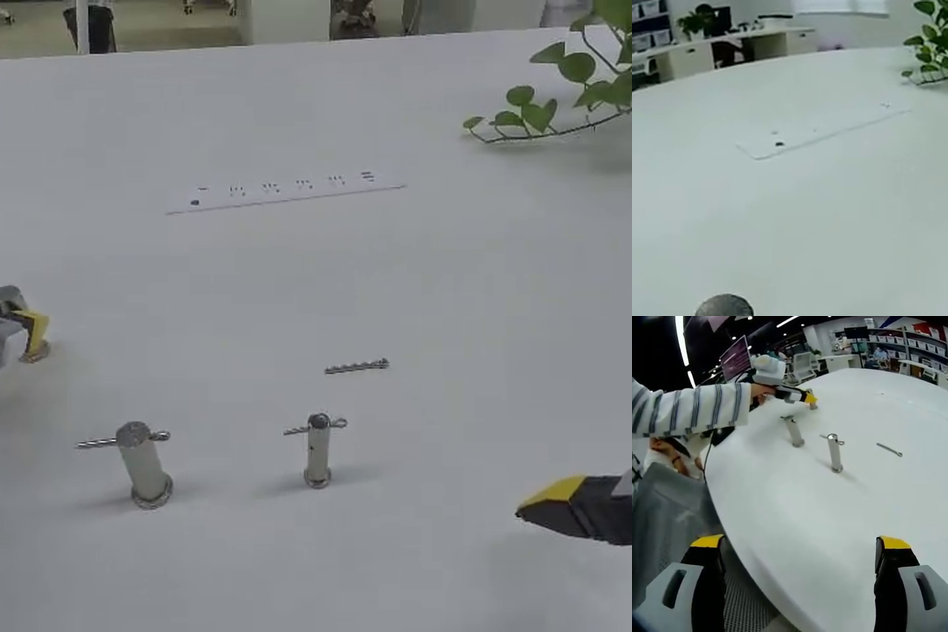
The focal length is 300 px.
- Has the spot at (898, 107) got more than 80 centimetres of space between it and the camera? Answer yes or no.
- no
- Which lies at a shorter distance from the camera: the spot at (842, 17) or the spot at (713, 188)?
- the spot at (713, 188)
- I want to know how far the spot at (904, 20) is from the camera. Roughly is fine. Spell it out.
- two hundred fifty-three centimetres
